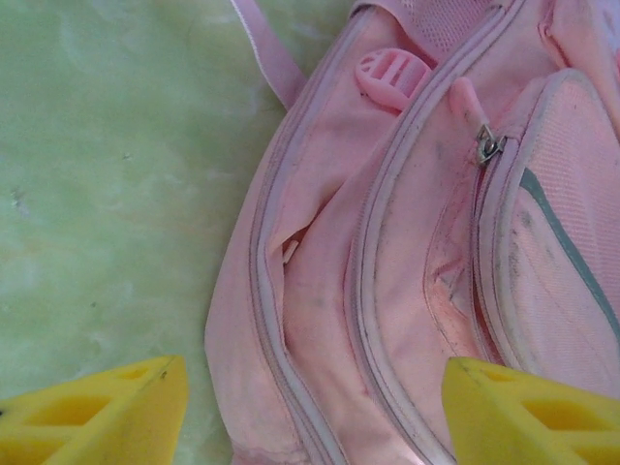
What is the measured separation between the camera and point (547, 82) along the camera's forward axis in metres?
0.164

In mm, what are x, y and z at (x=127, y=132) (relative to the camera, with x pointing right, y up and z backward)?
(-83, 45, -171)

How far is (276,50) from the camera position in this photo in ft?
0.695

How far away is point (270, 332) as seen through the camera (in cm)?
15.2

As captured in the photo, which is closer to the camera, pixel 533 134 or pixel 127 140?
pixel 533 134

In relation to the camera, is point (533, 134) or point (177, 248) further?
point (177, 248)

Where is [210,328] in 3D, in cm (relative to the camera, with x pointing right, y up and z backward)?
(-4.8, -4.7, -18.4)

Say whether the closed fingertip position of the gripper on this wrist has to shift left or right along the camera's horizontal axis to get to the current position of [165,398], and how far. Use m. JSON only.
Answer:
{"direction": "left", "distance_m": 0.032}

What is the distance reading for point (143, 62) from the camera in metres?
0.174

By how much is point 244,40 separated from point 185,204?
0.094 metres

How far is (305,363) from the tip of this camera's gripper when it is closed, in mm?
68

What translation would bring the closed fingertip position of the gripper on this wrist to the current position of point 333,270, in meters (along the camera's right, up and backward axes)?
(0.008, 0.014, -0.057)

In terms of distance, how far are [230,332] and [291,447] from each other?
54mm

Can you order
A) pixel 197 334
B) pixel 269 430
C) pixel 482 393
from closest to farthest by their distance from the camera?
pixel 482 393 → pixel 269 430 → pixel 197 334

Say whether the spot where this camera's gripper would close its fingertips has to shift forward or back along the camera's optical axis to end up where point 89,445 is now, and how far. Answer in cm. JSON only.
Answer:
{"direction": "back", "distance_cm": 3.9}

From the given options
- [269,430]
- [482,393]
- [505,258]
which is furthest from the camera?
[269,430]

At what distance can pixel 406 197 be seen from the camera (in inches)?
5.90

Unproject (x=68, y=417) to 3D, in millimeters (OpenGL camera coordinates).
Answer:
(-46, -35, -71)

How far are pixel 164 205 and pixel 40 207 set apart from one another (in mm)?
49

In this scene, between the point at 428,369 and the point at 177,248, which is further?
the point at 177,248

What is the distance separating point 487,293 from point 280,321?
0.080 metres

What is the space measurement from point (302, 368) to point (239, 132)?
4.83 inches

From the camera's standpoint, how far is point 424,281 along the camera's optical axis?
0.146 meters

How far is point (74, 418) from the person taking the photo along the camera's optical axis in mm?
72

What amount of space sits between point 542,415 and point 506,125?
12.0 cm

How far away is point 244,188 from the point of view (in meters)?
0.203

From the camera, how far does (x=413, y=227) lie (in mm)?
148
